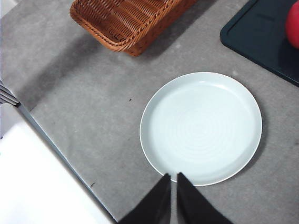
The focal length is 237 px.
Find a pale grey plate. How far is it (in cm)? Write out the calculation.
Location: (200, 127)
Opposite edges: (144, 109), (258, 146)
Apparent size = sqrt((258 - 144)^2 + (146 - 109)^2) = 120 px
Physical size ≈ 18.5 cm
Depth = focal length * physical size / apparent size = 237 * 18.5 / 120 = 36.5 cm
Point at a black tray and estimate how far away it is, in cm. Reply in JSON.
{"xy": [263, 35], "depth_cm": 40.3}
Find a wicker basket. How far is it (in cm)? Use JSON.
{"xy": [127, 20], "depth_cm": 49.4}
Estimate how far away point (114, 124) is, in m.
0.418
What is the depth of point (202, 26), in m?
0.447
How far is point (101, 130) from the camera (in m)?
0.420
